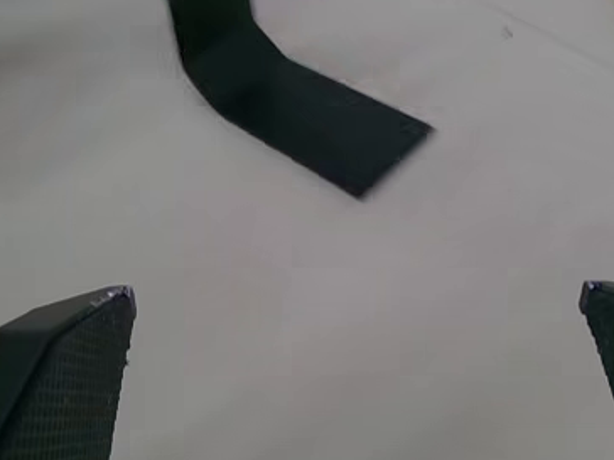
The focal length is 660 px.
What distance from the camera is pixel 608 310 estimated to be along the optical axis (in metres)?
0.097

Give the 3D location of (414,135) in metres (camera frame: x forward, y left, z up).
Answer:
(0.306, -0.049, 0.043)

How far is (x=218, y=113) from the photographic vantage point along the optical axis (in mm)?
329

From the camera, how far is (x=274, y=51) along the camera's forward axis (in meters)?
0.348

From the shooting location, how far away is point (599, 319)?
0.327 ft

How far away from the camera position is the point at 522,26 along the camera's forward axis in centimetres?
36.4

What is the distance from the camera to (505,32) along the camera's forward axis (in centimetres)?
36.1

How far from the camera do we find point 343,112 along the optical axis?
32.0 cm

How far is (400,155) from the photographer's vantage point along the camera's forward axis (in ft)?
0.977

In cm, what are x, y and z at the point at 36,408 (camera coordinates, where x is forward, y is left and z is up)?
(6.6, 2.7, -1.8)

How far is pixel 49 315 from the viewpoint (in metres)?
0.083
